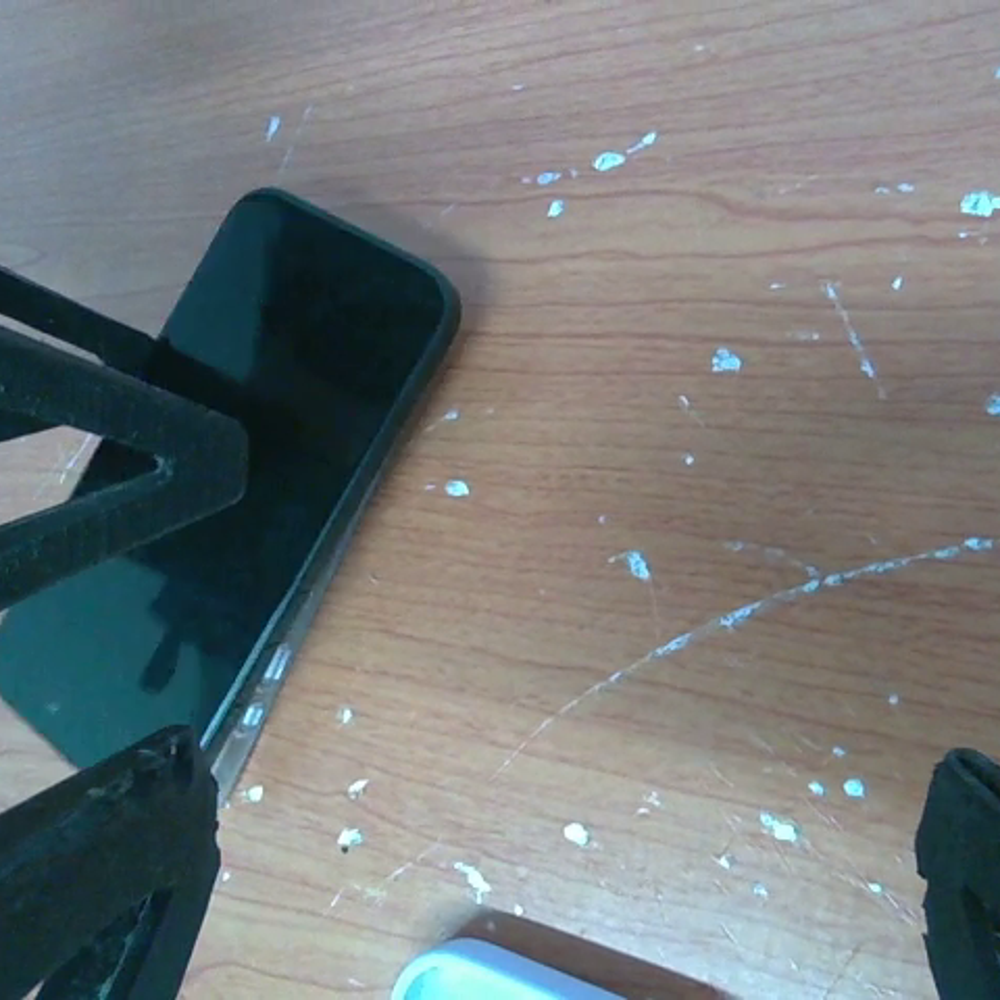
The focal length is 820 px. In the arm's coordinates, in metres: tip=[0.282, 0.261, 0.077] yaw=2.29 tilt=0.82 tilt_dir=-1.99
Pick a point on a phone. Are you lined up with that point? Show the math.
Phone: at (288, 417)
Where the gripper would land if it went straight down: (720, 742)
Gap right in the image ≈ -0.096 m
Gap up in the image ≈ 0.073 m
Image right, in the arm's axes = (cos(yaw), sin(yaw)) = (cos(2.29), sin(2.29)) = (-0.659, 0.752)
Image up, in the arm's axes = (-sin(yaw), cos(yaw)) = (-0.752, -0.659)
Move = gap right × image right + gap up × image up = -0.096 × (-0.659, 0.752) + 0.073 × (-0.752, -0.659) = (0.008, -0.120) m
Target = tip + move = (0.282, 0.261) + (0.008, -0.120) = (0.290, 0.141) m
Length of the move = √(0.008² + (-0.120)²) = 0.120 m
Lined up (within 0.02 m)? 0.120 ≥ 0.02, so no
